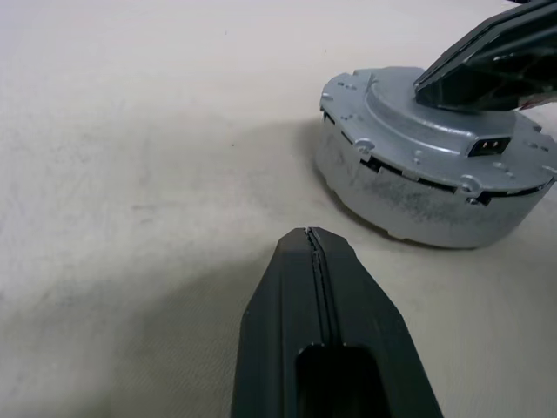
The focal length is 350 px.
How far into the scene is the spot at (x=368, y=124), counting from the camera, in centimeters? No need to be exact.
12

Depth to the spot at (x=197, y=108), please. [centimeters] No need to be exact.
18

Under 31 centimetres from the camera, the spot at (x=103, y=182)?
Yep

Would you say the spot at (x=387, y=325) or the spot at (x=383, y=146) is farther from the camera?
spot at (x=383, y=146)

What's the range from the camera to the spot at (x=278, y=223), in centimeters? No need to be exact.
12

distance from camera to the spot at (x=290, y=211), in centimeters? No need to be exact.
13

